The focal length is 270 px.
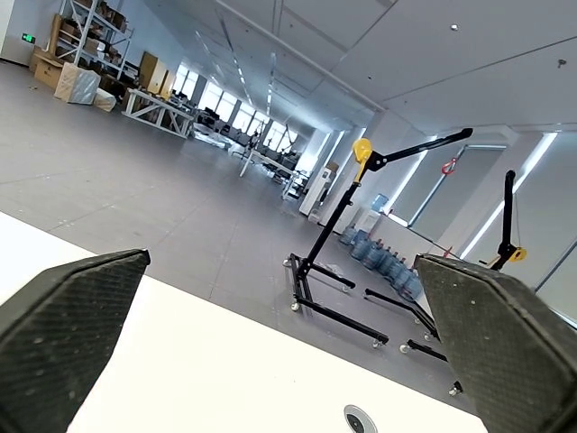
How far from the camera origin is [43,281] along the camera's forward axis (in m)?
0.060

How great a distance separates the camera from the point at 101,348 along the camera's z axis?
7.3cm

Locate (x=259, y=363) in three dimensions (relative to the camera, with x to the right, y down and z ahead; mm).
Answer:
(-44, 191, 415)

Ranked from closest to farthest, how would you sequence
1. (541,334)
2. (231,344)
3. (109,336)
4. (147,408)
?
(541,334), (109,336), (147,408), (231,344)

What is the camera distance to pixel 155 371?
32.1cm

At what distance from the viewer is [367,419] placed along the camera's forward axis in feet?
1.389

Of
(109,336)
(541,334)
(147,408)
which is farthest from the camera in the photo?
(147,408)

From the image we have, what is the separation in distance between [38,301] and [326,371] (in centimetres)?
49.2

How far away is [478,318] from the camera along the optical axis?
67mm

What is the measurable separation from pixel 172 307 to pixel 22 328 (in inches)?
16.12

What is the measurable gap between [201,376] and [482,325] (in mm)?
355

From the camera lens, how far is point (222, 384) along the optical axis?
1.152 feet

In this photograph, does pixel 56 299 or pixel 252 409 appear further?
pixel 252 409

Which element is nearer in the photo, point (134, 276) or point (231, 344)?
point (134, 276)

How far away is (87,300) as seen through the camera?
0.222 ft

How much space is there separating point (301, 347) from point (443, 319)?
1.494 ft

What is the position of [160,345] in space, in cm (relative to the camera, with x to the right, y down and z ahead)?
(-16.4, 14.1, 35.5)

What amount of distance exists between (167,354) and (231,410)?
10.5 cm

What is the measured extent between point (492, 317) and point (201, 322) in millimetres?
425

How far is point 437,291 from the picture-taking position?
84 mm

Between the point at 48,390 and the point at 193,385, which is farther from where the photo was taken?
the point at 193,385

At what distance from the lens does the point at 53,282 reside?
6.0 cm

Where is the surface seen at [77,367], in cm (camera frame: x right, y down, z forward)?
(-4.9, 3.1, 6.4)
